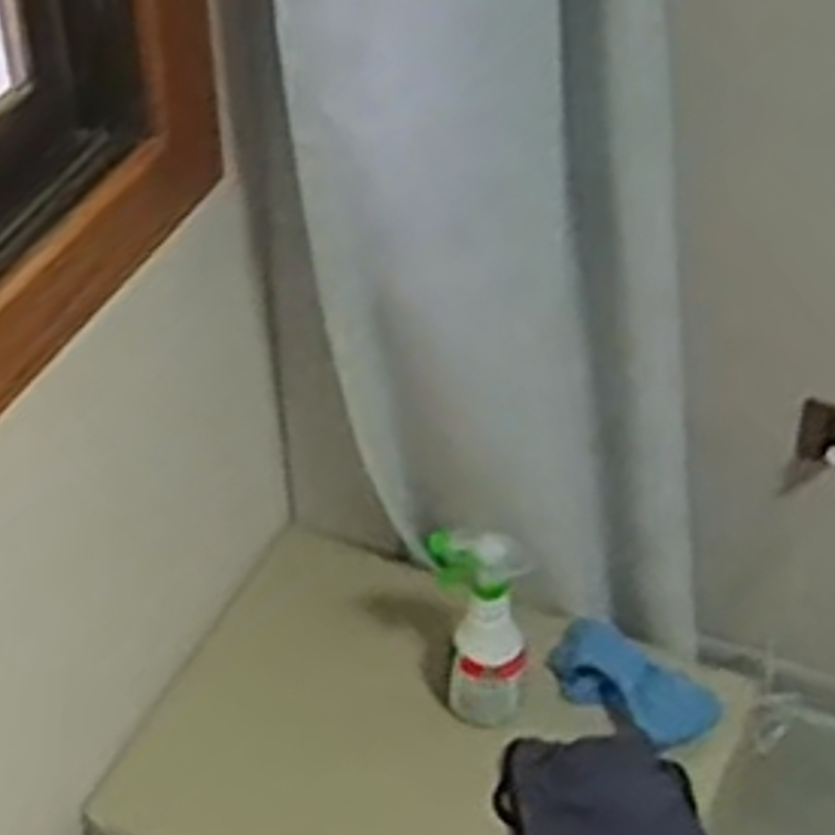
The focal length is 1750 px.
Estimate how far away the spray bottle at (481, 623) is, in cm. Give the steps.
Edges: (469, 531), (498, 726)
True size: about 17.3 cm
Size in pixels = sqrt((498 - 469)^2 + (726 - 531)^2) = 197 px
Distance = focal length * true size / size in pixels = 1750 * 17.3 / 197 = 153.7 cm
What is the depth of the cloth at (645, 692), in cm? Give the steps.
Edges: (561, 634), (711, 731)
True size: about 16.2 cm
Size in pixels = sqrt((711 - 561)^2 + (731 - 634)^2) = 179 px
Distance = focal length * true size / size in pixels = 1750 * 16.2 / 179 = 158.4 cm
